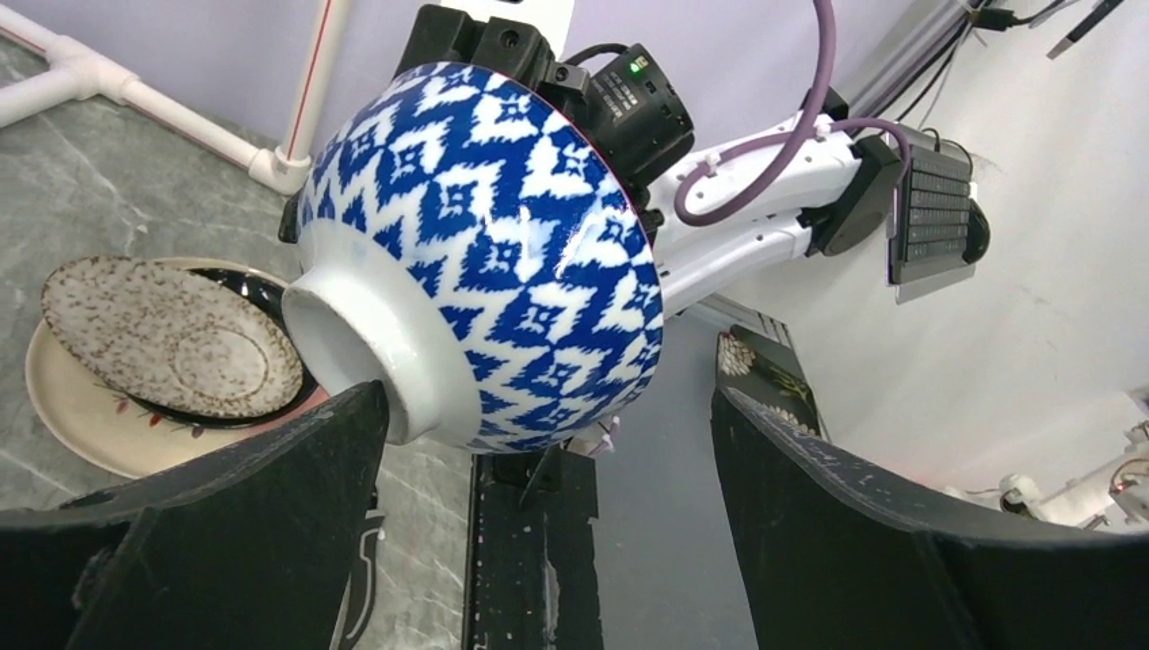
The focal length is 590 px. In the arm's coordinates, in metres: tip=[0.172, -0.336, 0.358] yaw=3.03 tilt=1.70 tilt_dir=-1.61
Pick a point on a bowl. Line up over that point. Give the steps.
Bowl: pixel (476, 297)
Where the gripper would land: (549, 397)
Error right in the picture: about -0.028 m
Error up in the picture: about 0.002 m
Picture right, in the arm's axes = (cos(yaw), sin(yaw)) = (cos(3.03), sin(3.03)) = (-0.994, 0.111)
Picture up, in the arm's axes = (-sin(yaw), cos(yaw)) = (-0.111, -0.994)
Move = error right * picture right + error up * picture up = -0.028 * (-0.994, 0.111) + 0.002 * (-0.111, -0.994) = (0.028, -0.005) m
New position = tip + move = (0.172, -0.336) + (0.028, -0.005) = (0.200, -0.341) m
Length of the move = sqrt(0.028^2 + (-0.005)^2) = 0.028 m
Lined up before moving (within 0.02 m)? 0.028 >= 0.02, so no
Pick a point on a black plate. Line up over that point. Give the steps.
Black plate: pixel (260, 291)
Where the gripper would land: (549, 397)
Error right in the picture: about -0.131 m
Error up in the picture: about 0.277 m
Picture right, in the arm's axes = (cos(yaw), sin(yaw)) = (cos(3.03), sin(3.03)) = (-0.994, 0.111)
Picture up, in the arm's axes = (-sin(yaw), cos(yaw)) = (-0.111, -0.994)
Move = error right * picture right + error up * picture up = -0.131 * (-0.994, 0.111) + 0.277 * (-0.111, -0.994) = (0.099, -0.290) m
New position = tip + move = (0.172, -0.336) + (0.099, -0.290) = (0.271, -0.626) m
Length of the move = sqrt(0.099^2 + (-0.290)^2) = 0.306 m
Lined up before moving (within 0.02 m)? 0.306 >= 0.02, so no
